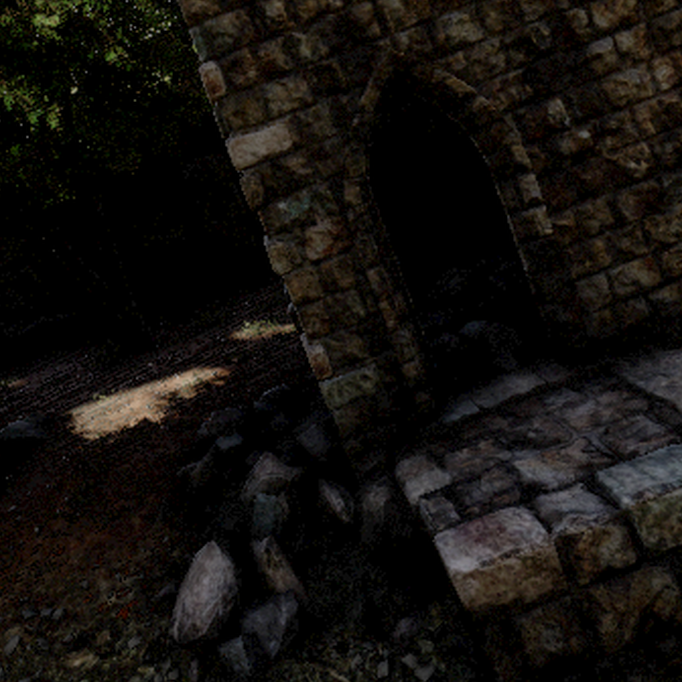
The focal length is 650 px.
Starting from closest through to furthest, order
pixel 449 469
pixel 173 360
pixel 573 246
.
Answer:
pixel 449 469 → pixel 573 246 → pixel 173 360

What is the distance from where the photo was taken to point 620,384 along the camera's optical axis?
7.66 metres

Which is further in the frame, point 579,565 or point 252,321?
point 252,321

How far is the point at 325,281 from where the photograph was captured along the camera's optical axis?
24.2ft

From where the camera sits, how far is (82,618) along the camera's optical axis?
7652mm

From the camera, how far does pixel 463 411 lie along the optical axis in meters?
8.01

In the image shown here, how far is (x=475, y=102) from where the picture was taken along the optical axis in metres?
7.04

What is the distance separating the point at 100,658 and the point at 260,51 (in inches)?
260

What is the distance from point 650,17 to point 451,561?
602cm

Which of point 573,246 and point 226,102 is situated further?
point 573,246

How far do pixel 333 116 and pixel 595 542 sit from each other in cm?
460

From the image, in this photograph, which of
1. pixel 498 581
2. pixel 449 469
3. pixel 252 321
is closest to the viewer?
pixel 498 581

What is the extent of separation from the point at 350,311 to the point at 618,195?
10.8 ft

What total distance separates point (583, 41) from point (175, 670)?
7795 mm

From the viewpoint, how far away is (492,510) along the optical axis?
6.40m

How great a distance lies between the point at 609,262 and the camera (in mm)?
7824

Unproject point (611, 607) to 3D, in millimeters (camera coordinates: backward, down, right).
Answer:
(-6105, 2057, 2120)

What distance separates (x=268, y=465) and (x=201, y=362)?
6.02 metres

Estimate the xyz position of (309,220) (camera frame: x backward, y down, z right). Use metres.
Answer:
(-7.14, -1.37, -0.37)

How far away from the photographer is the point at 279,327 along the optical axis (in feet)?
47.5

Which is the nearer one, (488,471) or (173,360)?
(488,471)

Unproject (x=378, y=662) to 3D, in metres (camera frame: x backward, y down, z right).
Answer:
(-6.68, 2.83, 0.27)

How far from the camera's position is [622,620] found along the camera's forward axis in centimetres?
615
